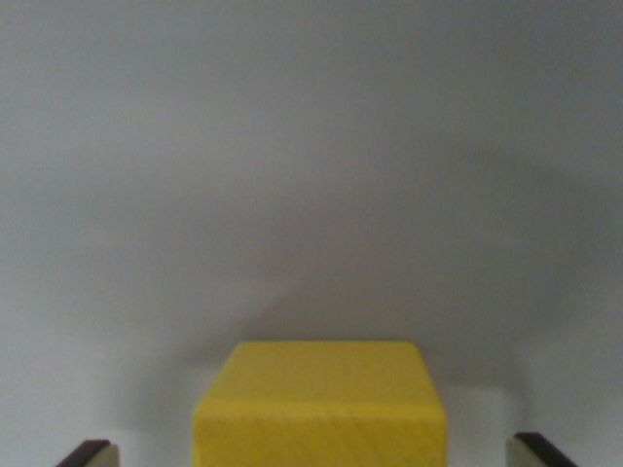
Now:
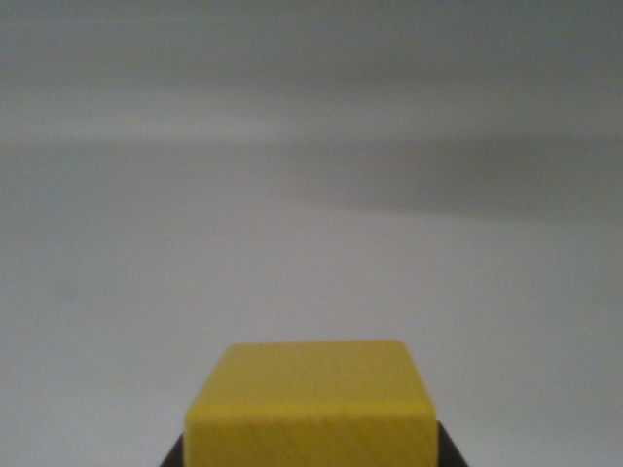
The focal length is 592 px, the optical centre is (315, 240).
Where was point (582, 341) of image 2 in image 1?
out of view
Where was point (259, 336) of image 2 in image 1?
[183, 349]
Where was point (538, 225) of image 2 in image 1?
out of view
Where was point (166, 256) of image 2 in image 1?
[8, 200]
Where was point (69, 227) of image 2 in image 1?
out of view
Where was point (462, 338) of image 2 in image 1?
[562, 353]
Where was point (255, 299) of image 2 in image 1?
[175, 280]
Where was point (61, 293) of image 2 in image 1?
out of view
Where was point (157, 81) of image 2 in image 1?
out of view
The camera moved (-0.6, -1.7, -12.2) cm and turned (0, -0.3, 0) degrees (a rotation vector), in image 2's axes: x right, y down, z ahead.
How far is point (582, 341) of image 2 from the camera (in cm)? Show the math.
Same point in image 1: out of view, so can't triangulate
Depth ≈ 26.0 cm
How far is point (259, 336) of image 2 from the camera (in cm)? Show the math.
Same point in image 1: (183, 349)
Lens distortion: small
Without the rotation = (183, 349) rotated by (0, 0.3, 0) degrees = (186, 349)
Disparity in x = 186 - 259 = -73 px
Pixels from centre = 186 - 315 = -129 px
Depth = (focal length * move right - pixels from centre * move ahead) / disparity = (592 * (-0.6) - (-129) * (-12.2)) / (-73) = (-355.2 - 1573.8) / (-73) = -1929 / (-73) = 26.4 cm
